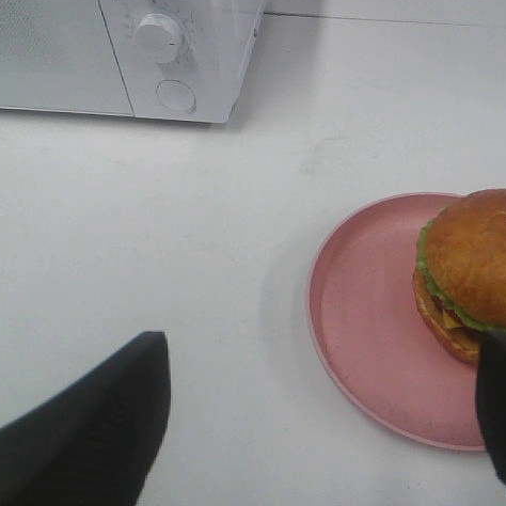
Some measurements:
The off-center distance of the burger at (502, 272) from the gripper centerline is 112 mm right.
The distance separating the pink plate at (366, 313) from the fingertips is 286 mm.
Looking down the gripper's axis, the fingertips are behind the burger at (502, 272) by 191 mm.
